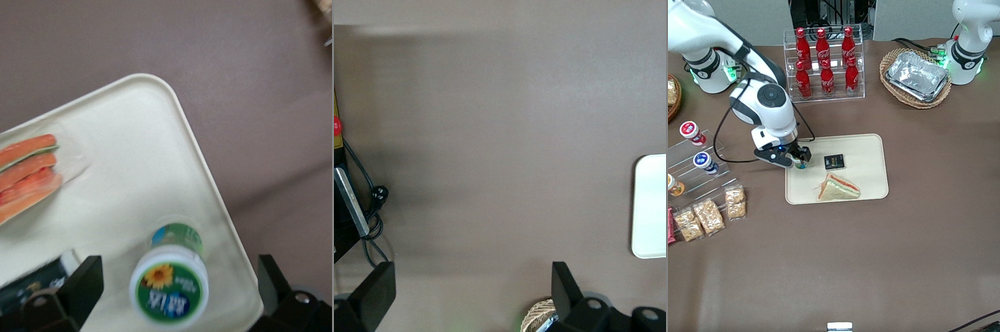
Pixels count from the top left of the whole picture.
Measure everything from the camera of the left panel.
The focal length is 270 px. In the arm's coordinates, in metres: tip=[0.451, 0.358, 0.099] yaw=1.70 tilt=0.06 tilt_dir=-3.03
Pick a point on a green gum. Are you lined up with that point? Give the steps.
Green gum: pixel (169, 288)
Spot straight below the gripper: (189, 214)
Gap right in the picture ~ -0.010 m
Gap up in the picture ~ -0.028 m
Picture right, in the arm's axes = (cos(yaw), sin(yaw)) = (cos(1.70), sin(1.70)) = (-0.129, 0.992)
Picture up, in the arm's axes = (-sin(yaw), cos(yaw)) = (-0.992, -0.129)
Move = gap right * picture right + gap up * picture up = -0.010 * (-0.129, 0.992) + (-0.028) * (-0.992, -0.129) = (0.029, -0.006) m
Goal = tip + move = (0.451, 0.358) + (0.029, -0.006) = (0.480, 0.352) m
Distance to move = sqrt(0.029**2 + (-0.006)**2) = 0.030 m
Lined up (within 0.02 m)? 0.030 >= 0.02, so no
